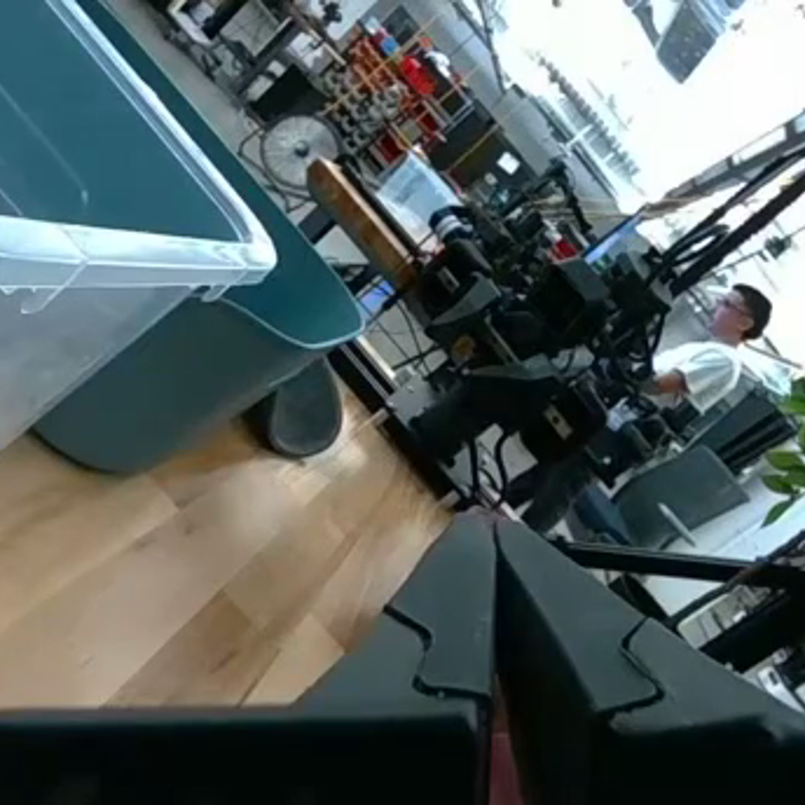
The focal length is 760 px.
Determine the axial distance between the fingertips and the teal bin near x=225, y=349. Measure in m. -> About 0.223 m
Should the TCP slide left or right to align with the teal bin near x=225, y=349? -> Left
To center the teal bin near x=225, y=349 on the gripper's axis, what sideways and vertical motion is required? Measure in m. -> 0.104 m left and 0.025 m down
